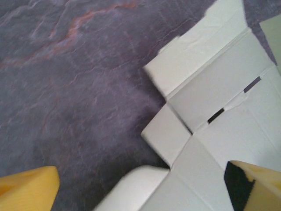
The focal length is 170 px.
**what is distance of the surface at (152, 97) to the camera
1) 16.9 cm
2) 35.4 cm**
1) 16.9 cm

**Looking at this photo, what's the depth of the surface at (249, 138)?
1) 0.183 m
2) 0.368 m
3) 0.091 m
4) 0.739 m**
1) 0.183 m

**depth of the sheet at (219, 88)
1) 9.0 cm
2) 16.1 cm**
2) 16.1 cm

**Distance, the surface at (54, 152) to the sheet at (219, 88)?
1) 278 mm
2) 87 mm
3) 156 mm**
3) 156 mm

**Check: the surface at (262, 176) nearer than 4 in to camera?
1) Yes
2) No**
1) Yes

